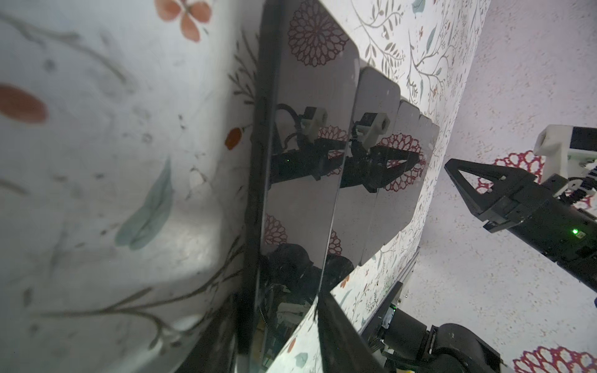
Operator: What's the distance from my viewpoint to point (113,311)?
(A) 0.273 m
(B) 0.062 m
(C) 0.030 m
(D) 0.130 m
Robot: B
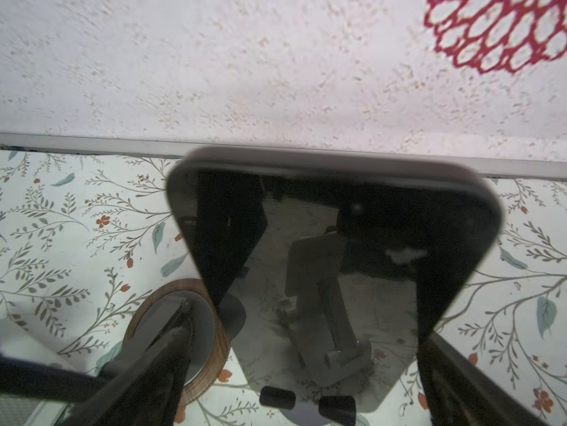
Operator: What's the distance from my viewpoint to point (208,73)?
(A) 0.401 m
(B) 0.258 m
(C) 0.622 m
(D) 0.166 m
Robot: B
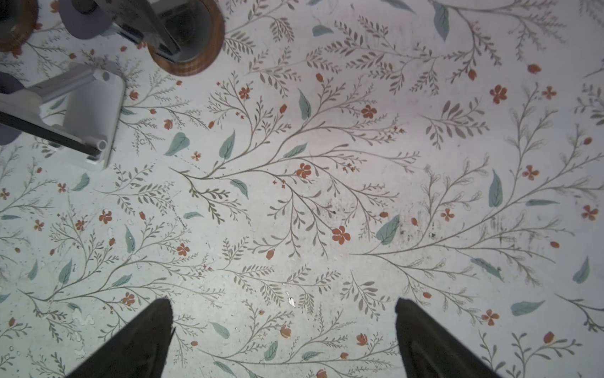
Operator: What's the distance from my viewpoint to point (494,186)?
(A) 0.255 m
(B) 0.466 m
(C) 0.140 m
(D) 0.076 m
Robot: A
